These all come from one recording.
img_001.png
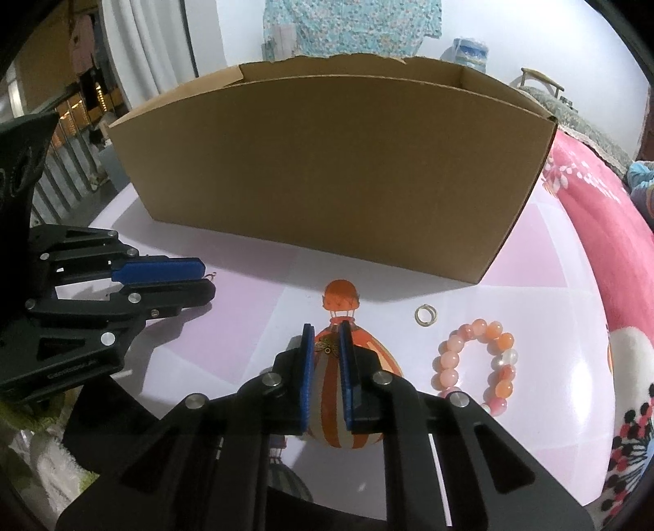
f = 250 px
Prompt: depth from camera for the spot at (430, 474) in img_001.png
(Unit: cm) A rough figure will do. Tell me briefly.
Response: Approximately 4 cm.

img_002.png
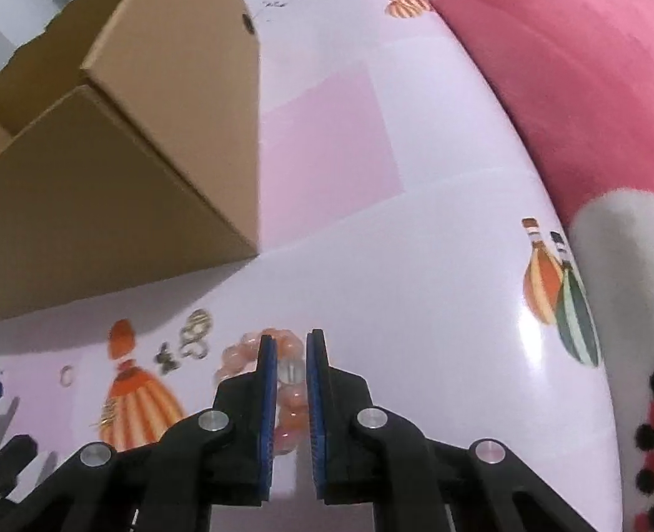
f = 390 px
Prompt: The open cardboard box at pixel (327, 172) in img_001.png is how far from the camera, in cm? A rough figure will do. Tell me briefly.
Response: Close to 11 cm.

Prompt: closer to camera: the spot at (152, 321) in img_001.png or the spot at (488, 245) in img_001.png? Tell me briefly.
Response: The spot at (488, 245) in img_001.png.

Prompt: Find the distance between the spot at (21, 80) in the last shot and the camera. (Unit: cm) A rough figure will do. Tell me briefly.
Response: 25 cm or so.

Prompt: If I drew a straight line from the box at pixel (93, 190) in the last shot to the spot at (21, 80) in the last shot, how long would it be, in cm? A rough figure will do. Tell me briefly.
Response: Approximately 29 cm.

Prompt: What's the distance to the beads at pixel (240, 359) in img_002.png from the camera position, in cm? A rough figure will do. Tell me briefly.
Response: Somewhere near 16 cm.

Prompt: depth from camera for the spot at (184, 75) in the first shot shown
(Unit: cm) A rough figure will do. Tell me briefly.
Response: Somewhere near 110 cm.

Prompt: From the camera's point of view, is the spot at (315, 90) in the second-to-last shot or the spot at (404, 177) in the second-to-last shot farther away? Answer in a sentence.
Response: The spot at (404, 177) in the second-to-last shot is the farther one.

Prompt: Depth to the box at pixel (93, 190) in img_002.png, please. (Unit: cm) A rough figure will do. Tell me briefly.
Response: 12 cm, roughly.

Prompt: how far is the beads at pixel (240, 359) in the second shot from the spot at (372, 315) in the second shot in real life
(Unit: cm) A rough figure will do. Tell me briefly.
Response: Estimated: 6 cm.

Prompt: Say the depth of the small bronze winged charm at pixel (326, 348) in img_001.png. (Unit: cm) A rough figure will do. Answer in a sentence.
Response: The camera is 13 cm from the small bronze winged charm at pixel (326, 348) in img_001.png.

